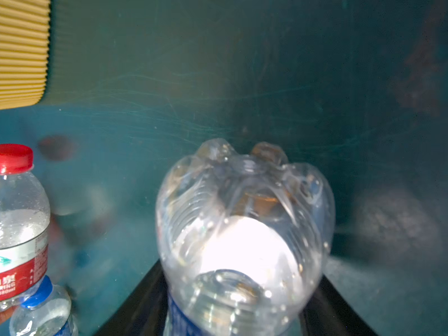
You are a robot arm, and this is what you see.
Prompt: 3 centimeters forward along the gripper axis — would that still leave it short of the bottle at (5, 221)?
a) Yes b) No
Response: a)

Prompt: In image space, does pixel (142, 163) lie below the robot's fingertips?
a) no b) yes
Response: a)

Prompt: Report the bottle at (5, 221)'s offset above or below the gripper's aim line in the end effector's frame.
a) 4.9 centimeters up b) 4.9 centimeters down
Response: b)

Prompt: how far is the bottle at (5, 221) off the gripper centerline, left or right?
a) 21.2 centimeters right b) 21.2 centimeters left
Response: b)

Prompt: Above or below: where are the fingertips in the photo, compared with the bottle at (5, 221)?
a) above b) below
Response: b)

